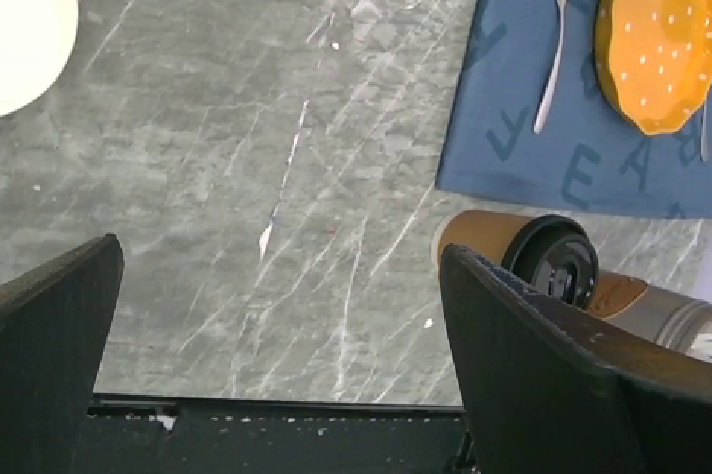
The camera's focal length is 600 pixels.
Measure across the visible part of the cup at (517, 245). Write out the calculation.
True size ≈ 11.8 cm
Edge pixels: (442, 223), (598, 270)
Size in the image = √((598 − 442)² + (270 − 223)²) = 163 px
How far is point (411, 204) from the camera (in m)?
0.464
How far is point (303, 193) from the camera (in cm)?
41.4
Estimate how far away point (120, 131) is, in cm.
34.4
